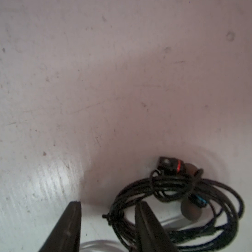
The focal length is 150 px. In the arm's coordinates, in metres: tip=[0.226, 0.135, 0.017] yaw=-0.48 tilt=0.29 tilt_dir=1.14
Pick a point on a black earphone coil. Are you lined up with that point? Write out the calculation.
Black earphone coil: at (184, 193)
Where the gripper would land: (111, 202)
Gap right in the image ≈ 0.043 m
Gap up in the image ≈ 0.013 m
Image right, in the arm's axes = (cos(yaw), sin(yaw)) = (cos(-0.48), sin(-0.48)) = (0.887, -0.462)
Image up, in the arm's axes = (-sin(yaw), cos(yaw)) = (0.462, 0.887)
Move = gap right × image right + gap up × image up = 0.043 × (0.887, -0.462) + 0.013 × (0.462, 0.887) = (0.044, -0.008) m
Goal = tip + move = (0.226, 0.135) + (0.044, -0.008) = (0.270, 0.127) m
Distance to move = √(0.044² + (-0.008)²) = 0.045 m
Lined up (within 0.02 m)? 0.045 ≥ 0.02, so no
